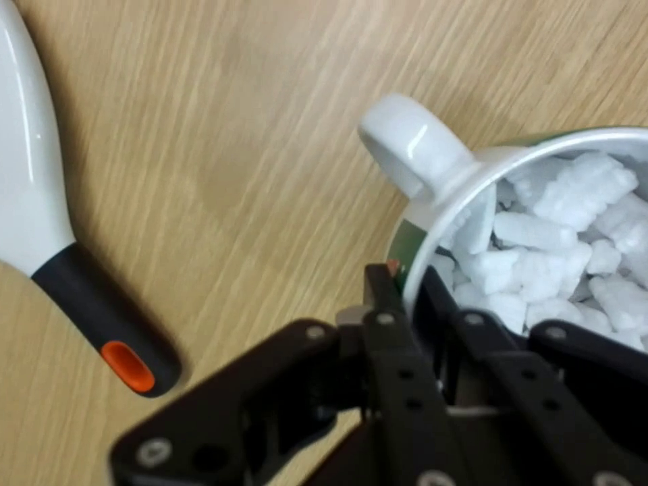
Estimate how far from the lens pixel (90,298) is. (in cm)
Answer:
27.5 centimetres.
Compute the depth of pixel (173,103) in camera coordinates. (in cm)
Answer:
26.5 centimetres.
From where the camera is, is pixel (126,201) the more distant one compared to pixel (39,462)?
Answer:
Nope.
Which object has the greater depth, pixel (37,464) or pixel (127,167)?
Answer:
Pixel (37,464).
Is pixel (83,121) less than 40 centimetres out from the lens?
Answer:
Yep.
